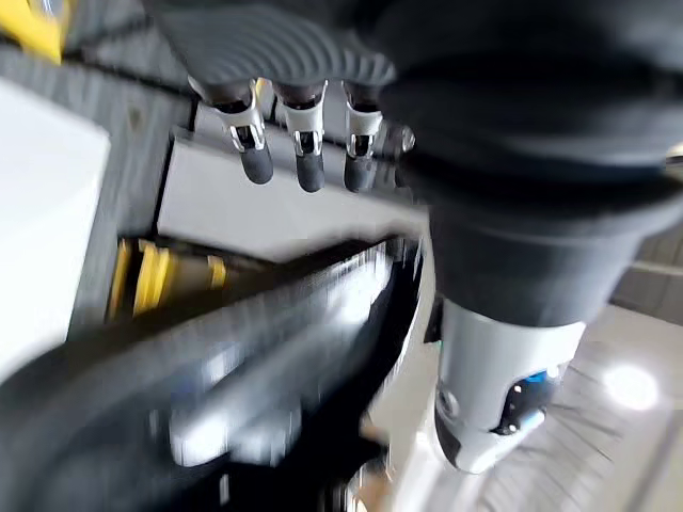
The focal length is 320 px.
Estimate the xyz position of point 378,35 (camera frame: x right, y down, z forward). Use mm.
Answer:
(4, -39, 55)

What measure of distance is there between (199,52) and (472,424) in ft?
0.341

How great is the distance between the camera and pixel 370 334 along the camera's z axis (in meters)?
0.195

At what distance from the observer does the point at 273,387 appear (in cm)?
14.6

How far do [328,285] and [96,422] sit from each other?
0.097 metres

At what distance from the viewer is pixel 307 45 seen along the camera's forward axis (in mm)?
66

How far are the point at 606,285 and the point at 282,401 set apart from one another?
14.4 cm

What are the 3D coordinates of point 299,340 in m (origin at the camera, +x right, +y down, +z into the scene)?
(-0.024, 0.036, 0.149)

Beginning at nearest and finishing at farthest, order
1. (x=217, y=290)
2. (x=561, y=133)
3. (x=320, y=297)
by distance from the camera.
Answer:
(x=561, y=133), (x=217, y=290), (x=320, y=297)

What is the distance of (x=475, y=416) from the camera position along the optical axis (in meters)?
0.070

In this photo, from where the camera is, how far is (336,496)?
6.68 inches

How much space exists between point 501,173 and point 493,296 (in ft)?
0.073

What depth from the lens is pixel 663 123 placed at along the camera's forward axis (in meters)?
0.044

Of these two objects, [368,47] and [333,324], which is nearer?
[368,47]

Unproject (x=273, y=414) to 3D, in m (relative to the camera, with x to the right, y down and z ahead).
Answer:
(-0.038, 0.073, 0.156)

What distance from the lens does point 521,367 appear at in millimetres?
63

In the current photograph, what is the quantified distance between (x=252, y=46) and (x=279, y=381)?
128 mm

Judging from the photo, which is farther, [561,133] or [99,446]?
[99,446]

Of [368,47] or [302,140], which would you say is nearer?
[368,47]

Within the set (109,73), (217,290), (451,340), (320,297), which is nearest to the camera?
(451,340)

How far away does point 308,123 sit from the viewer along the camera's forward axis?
156 mm

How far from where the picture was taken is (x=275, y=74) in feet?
0.255

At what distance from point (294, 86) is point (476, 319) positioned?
0.108 metres
